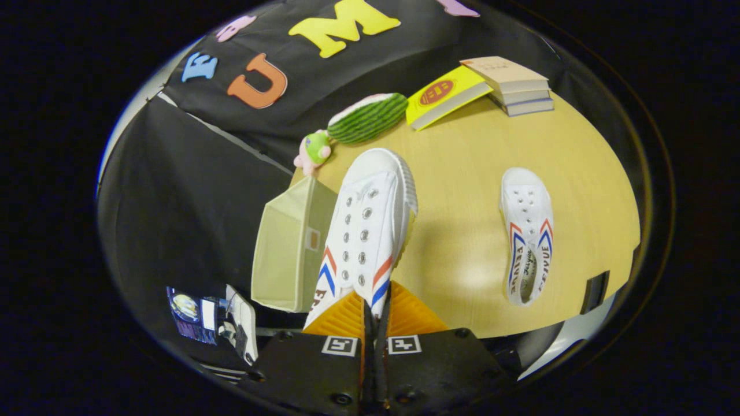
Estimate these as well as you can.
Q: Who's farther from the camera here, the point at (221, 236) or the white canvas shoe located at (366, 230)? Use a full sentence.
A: In this photo, of the point at (221, 236) and the white canvas shoe located at (366, 230), the more distant one is the point at (221, 236).
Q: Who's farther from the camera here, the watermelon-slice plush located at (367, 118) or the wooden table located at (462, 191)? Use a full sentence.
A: In this photo, of the watermelon-slice plush located at (367, 118) and the wooden table located at (462, 191), the more distant one is the watermelon-slice plush.
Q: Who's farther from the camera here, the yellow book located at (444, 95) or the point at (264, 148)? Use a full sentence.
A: In this photo, of the yellow book located at (444, 95) and the point at (264, 148), the more distant one is the point at (264, 148).
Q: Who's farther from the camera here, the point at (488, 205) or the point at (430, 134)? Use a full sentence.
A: In this photo, of the point at (488, 205) and the point at (430, 134), the more distant one is the point at (430, 134).
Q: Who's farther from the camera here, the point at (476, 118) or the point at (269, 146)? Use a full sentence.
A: In this photo, of the point at (476, 118) and the point at (269, 146), the more distant one is the point at (269, 146).
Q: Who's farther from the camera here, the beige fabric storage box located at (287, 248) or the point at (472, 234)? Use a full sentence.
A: In this photo, of the beige fabric storage box located at (287, 248) and the point at (472, 234), the more distant one is the beige fabric storage box located at (287, 248).
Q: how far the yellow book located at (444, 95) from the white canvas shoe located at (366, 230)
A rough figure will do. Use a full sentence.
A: The distance from the yellow book located at (444, 95) to the white canvas shoe located at (366, 230) is 0.48 m.
